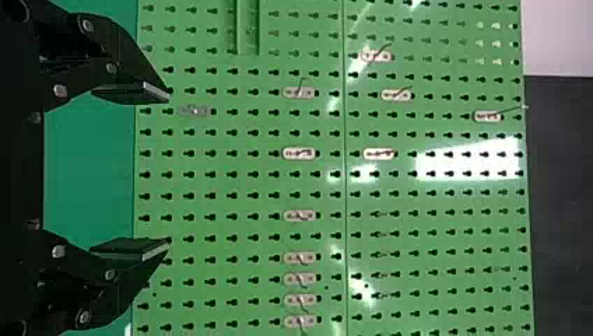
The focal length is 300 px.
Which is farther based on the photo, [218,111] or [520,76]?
[520,76]

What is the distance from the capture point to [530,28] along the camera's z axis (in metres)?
1.090

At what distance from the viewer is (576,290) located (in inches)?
41.12

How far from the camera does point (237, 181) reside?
2.811 ft

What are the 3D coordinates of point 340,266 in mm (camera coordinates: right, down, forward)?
(131, 281, 877)

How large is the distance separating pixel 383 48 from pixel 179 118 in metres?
0.640

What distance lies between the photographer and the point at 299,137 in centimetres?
87.9

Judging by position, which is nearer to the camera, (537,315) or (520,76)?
(520,76)

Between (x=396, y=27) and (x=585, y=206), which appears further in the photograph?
(x=585, y=206)

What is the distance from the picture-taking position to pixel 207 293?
83.9cm

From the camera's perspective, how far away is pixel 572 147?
1.050 meters

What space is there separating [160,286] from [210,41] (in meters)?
0.704

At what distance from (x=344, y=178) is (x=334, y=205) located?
83mm

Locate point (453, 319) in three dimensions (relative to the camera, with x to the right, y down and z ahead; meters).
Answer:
(0.477, 0.451, 0.903)

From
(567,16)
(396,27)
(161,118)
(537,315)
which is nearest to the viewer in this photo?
(161,118)

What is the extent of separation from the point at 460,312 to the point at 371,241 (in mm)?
355

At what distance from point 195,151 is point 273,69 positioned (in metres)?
0.328

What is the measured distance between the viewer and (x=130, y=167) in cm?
83.0

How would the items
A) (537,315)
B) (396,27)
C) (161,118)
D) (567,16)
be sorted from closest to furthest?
1. (161,118)
2. (396,27)
3. (537,315)
4. (567,16)

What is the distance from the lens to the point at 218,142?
2.811ft

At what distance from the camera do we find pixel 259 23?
2.869 feet

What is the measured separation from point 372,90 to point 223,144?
0.472 metres

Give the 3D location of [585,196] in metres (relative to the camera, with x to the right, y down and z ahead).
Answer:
(1.017, 0.093, 1.052)
